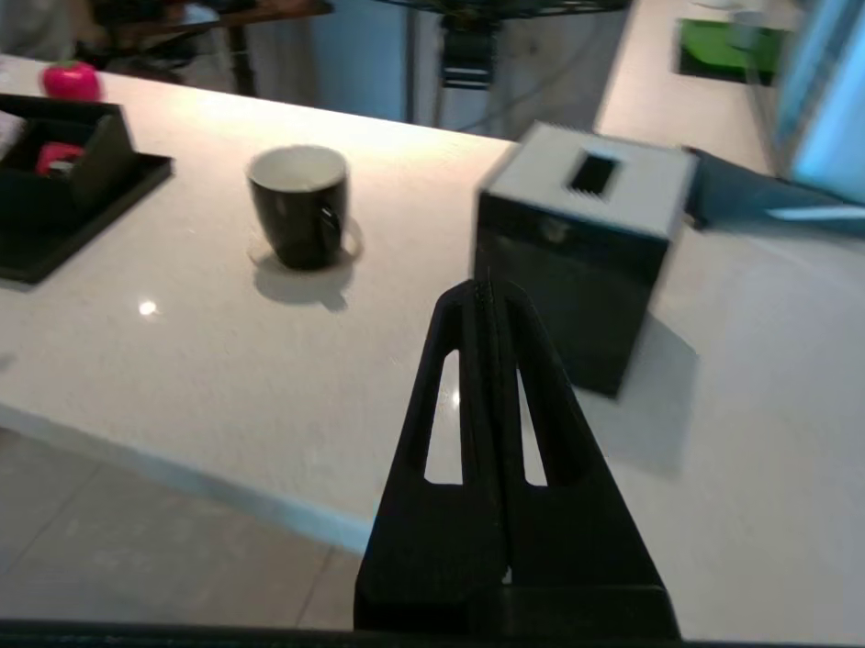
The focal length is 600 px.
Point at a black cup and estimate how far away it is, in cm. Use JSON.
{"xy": [301, 206], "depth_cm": 50.9}
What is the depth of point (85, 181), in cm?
59.0
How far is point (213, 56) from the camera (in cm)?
173.7
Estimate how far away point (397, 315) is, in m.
0.512
